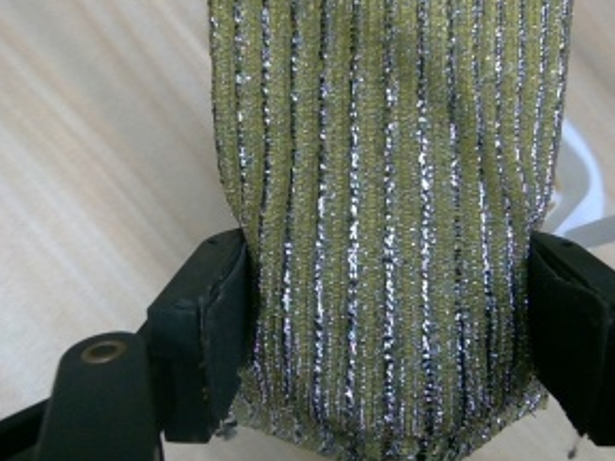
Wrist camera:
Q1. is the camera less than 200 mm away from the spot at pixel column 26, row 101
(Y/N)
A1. Y

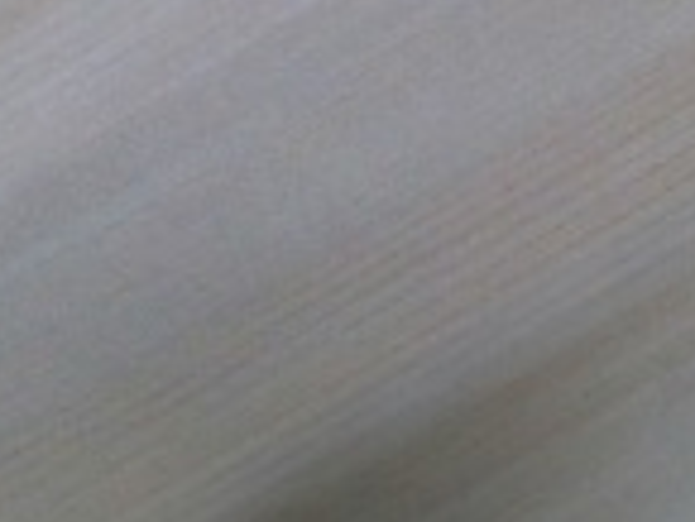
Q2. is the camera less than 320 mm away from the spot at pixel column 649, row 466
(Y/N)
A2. Y

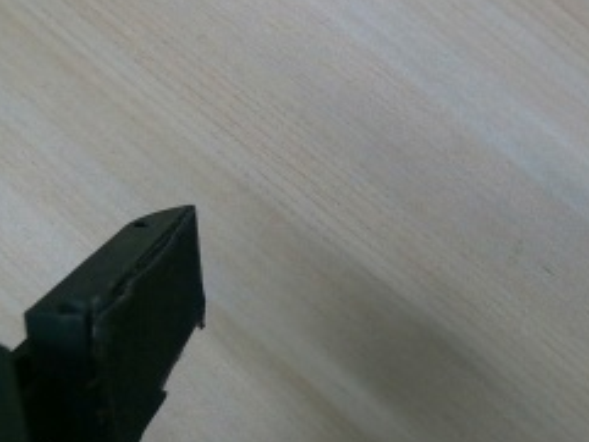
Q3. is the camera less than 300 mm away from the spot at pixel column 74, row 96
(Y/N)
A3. Y

